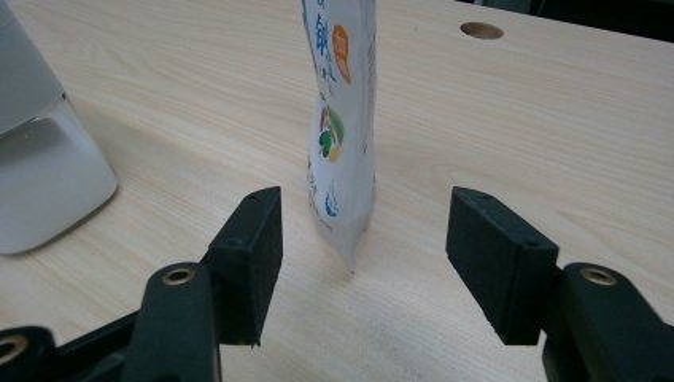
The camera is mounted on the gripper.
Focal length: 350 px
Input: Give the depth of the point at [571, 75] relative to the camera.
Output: 33.4 cm
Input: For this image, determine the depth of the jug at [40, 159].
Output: 16.9 cm
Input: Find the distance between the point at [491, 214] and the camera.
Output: 8.5 cm
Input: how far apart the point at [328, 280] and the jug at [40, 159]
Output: 15.5 cm
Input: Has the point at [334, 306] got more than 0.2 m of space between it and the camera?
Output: no
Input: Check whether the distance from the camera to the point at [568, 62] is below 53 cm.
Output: yes
